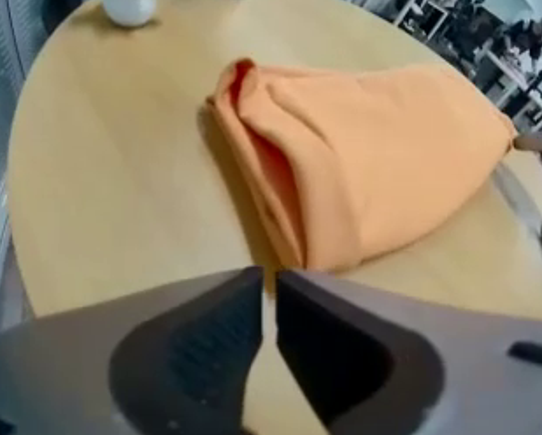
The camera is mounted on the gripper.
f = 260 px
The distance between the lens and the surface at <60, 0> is 0.47 m.
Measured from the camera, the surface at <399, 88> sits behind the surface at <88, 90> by 0.10 m.
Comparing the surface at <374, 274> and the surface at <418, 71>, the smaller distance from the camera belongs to the surface at <374, 274>.
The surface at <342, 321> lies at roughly 0.08 m from the camera.
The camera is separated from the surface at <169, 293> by 0.09 m.
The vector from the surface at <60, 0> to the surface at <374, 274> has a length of 0.98 m.
